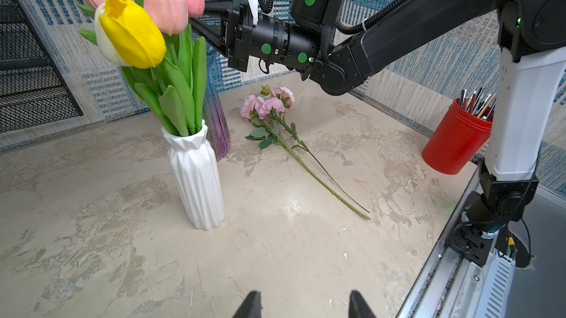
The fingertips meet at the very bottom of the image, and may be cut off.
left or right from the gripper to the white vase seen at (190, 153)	left
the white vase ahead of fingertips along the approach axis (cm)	20
